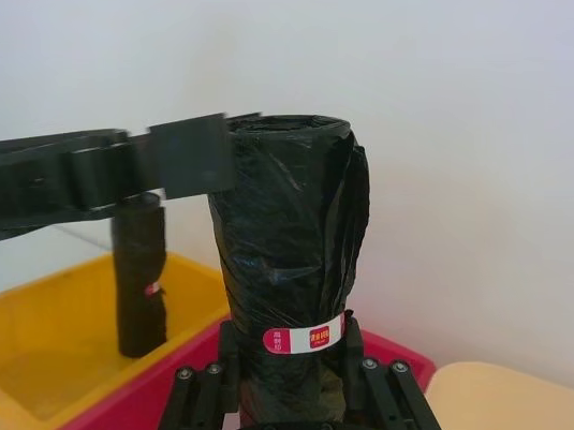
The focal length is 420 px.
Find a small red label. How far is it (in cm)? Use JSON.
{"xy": [320, 335], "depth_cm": 14.8}
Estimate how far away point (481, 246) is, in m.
0.362
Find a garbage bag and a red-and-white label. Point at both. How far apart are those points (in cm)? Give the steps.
Garbage bag: pixel (292, 220), depth: about 12.8 cm
Red-and-white label: pixel (282, 341), depth: about 14.6 cm
Difference across the image: about 4.1 cm
Depth difference = 14.6 - 12.8 = 1.8 cm
Straight-line distance = sqrt(difference across the image^2 + depth difference^2) = sqrt(4.1^2 + 1.8^2) = 4.5 cm
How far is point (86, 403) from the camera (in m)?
0.261
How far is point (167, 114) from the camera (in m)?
0.487
